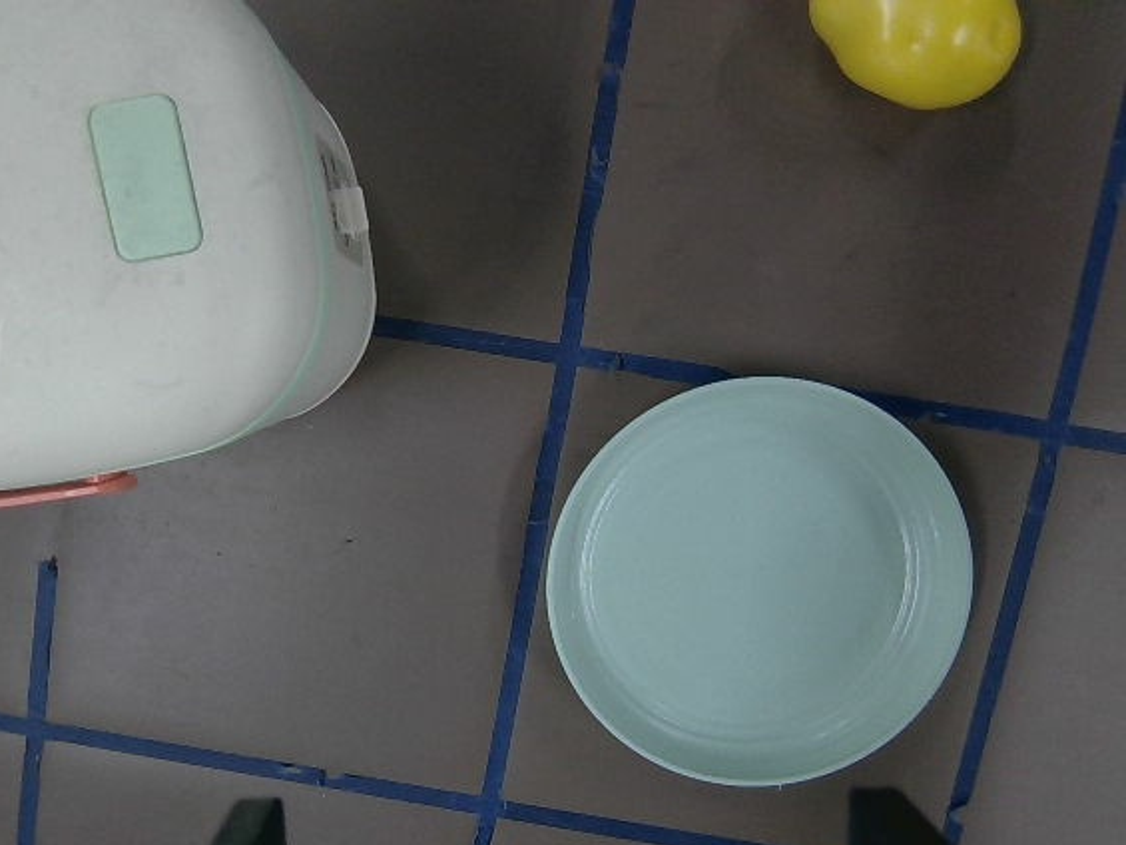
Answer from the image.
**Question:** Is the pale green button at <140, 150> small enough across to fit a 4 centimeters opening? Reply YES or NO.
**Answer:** YES

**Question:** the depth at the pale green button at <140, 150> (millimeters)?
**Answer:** About 266 millimeters

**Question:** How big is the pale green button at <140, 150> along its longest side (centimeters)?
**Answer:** About 4.4 centimeters

